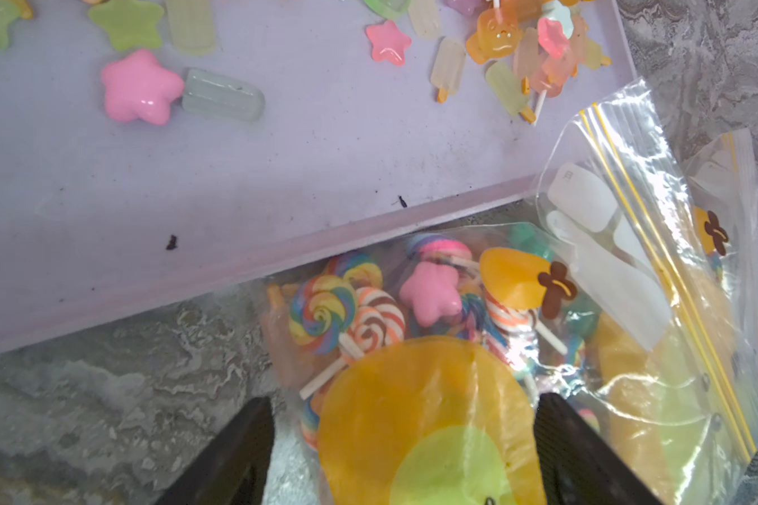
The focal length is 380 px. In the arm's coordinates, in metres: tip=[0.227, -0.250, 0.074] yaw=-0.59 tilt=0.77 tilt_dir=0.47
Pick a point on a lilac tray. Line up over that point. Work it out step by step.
Lilac tray: at (34, 200)
Going straight down, the gripper lands at: (362, 379)
Error right in the picture: about -0.099 m
Error up in the picture: about 0.053 m
Picture right, in the arm's axes = (cos(yaw), sin(yaw)) = (cos(-0.59), sin(-0.59)) = (0.831, -0.556)
Picture up, in the arm's axes = (-sin(yaw), cos(yaw)) = (0.556, 0.831)
Move = error right * picture right + error up * picture up = -0.099 * (0.831, -0.556) + 0.053 * (0.556, 0.831) = (-0.053, 0.099) m
Target = tip + move = (0.227, -0.250) + (-0.053, 0.099) = (0.174, -0.151) m
Distance to move = sqrt((-0.053)^2 + 0.099^2) = 0.112 m
Lined up before the move (within 0.02 m)? 0.112 >= 0.02, so no
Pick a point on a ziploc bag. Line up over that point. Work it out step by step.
Ziploc bag: at (686, 420)
Going straight down, the gripper lands at: (362, 379)
Error right in the picture: about 0.129 m
Error up in the picture: about -0.023 m
Picture right, in the arm's axes = (cos(yaw), sin(yaw)) = (cos(-0.59), sin(-0.59)) = (0.831, -0.556)
Picture up, in the arm's axes = (-sin(yaw), cos(yaw)) = (0.556, 0.831)
Move = error right * picture right + error up * picture up = 0.129 * (0.831, -0.556) + (-0.023) * (0.556, 0.831) = (0.094, -0.091) m
Target = tip + move = (0.227, -0.250) + (0.094, -0.091) = (0.321, -0.341) m
Distance to move = sqrt(0.094^2 + (-0.091)^2) = 0.131 m
Lined up before the move (within 0.02 m)? 0.131 >= 0.02, so no
